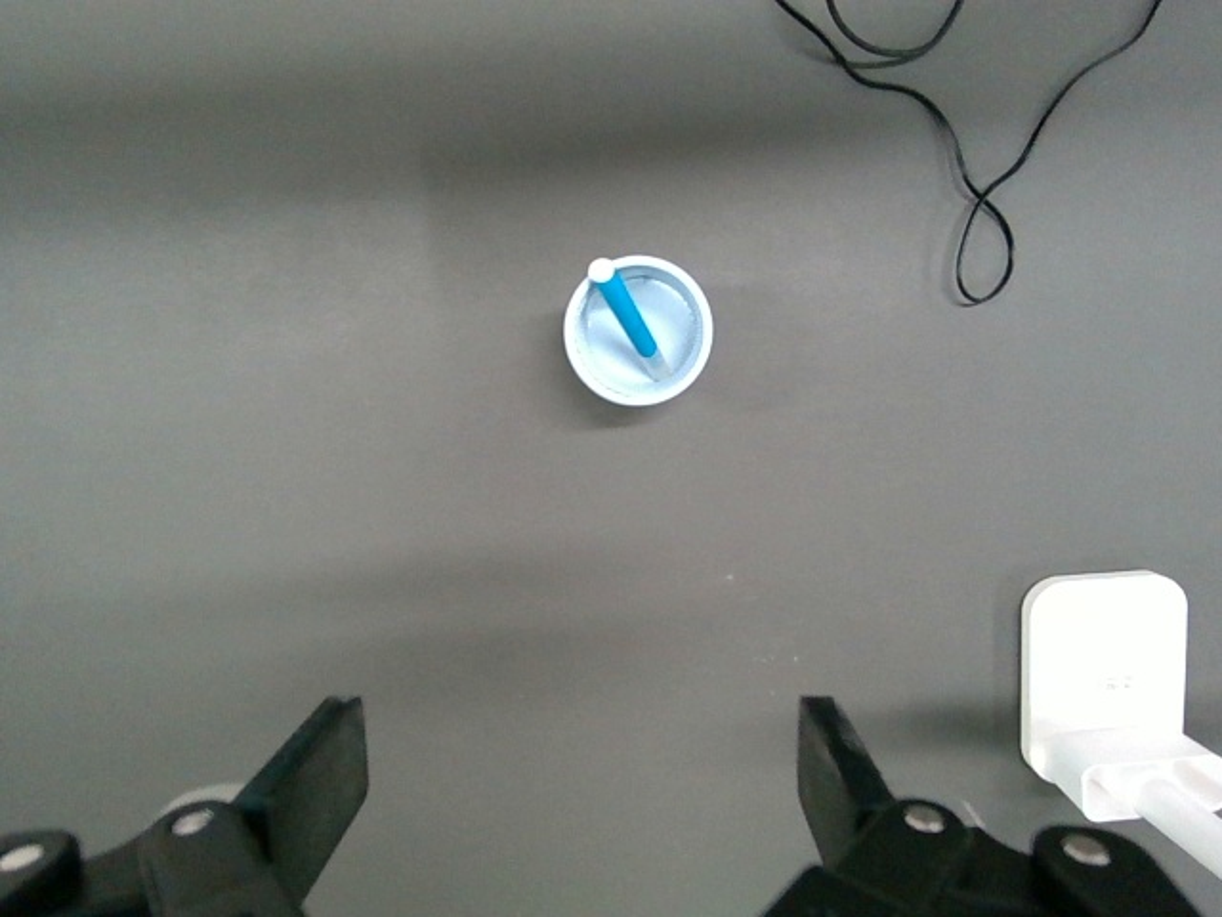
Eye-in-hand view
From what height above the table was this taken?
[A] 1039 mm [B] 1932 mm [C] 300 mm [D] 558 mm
D
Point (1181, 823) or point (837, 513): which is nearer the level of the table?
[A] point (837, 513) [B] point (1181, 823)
A
